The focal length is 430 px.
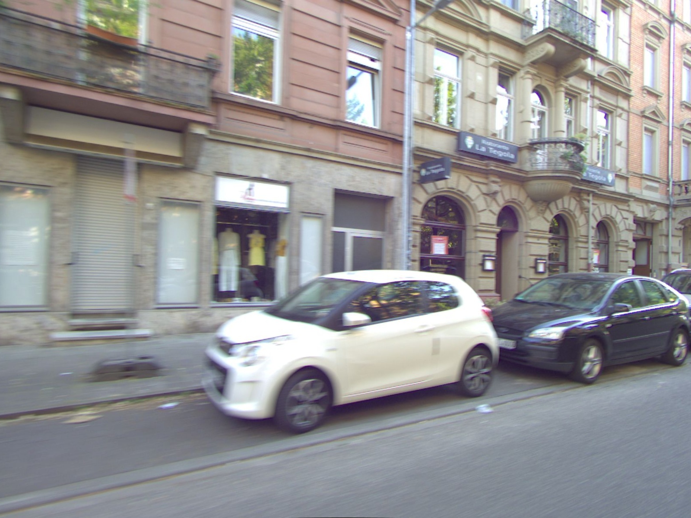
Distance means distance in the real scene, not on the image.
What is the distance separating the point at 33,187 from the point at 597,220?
17811 millimetres

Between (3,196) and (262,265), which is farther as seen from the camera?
(262,265)

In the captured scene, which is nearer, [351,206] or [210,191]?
[210,191]

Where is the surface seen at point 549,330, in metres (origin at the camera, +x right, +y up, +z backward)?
(2.84, -0.95, -5.91)

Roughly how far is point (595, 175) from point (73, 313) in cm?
1628

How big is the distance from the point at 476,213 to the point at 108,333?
32.4 feet

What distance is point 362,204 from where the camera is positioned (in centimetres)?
1085

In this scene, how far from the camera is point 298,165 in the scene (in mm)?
9516

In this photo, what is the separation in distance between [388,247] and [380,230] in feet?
1.70

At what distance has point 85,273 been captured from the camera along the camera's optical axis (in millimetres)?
7745

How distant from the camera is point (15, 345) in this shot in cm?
685

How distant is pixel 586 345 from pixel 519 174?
860 centimetres

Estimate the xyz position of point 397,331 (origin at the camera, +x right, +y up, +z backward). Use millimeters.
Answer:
(552, -742, -4511)

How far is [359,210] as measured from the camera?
424 inches

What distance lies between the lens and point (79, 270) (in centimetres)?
771

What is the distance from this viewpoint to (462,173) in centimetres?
1231

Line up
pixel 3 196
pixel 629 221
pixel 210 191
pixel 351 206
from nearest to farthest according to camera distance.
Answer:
pixel 3 196
pixel 210 191
pixel 351 206
pixel 629 221

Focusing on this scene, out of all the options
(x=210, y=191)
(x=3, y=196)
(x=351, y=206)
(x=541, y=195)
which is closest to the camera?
(x=3, y=196)

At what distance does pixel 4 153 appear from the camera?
693cm

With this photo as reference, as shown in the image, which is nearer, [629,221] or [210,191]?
[210,191]

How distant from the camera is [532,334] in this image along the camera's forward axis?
19.5ft

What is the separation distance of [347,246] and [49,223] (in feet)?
20.0

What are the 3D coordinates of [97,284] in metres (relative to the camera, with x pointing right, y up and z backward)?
(-4.57, -0.45, -7.85)
